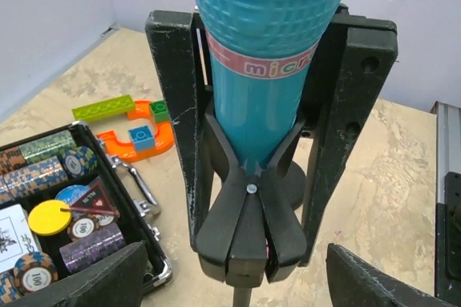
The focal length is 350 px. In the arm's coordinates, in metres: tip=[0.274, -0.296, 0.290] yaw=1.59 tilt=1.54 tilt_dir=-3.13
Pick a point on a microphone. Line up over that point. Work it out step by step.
Microphone: pixel (264, 32)
Where the gripper would land: (236, 251)
Error right in the picture ≈ 0.005 m
Error up in the picture ≈ 0.020 m
Picture right, in the arm's axes = (cos(yaw), sin(yaw)) = (cos(1.59), sin(1.59)) = (-0.019, 1.000)
Picture up, in the arm's axes = (-sin(yaw), cos(yaw)) = (-1.000, -0.019)
Move = error right · picture right + error up · picture up = 0.005 · (-0.019, 1.000) + 0.020 · (-1.000, -0.019) = (-0.020, 0.005) m
New position = tip + move = (0.274, -0.296) + (-0.020, 0.005) = (0.254, -0.291) m
Length of the move = √((-0.020)² + 0.005²) = 0.021 m
Lined up to begin with (within 0.02 m)? 0.021 ≥ 0.02, so no
